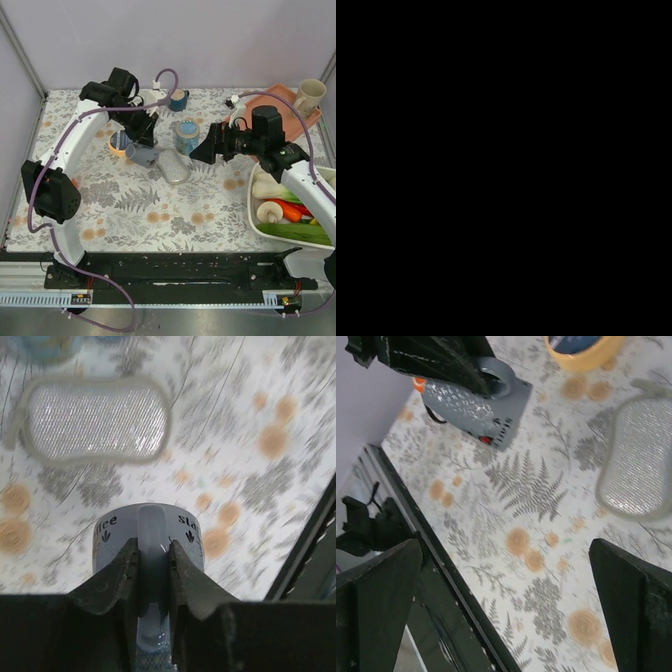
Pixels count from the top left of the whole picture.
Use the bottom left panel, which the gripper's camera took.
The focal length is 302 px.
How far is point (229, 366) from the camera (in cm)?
34.4
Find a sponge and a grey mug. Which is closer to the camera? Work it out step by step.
Sponge: at (93, 420), depth ≈ 30.3 cm
Grey mug: at (147, 535), depth ≈ 12.9 cm
Compare the depths: 12.9 < 30.3
Answer: grey mug
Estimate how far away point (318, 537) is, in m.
0.430
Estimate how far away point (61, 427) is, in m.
0.296
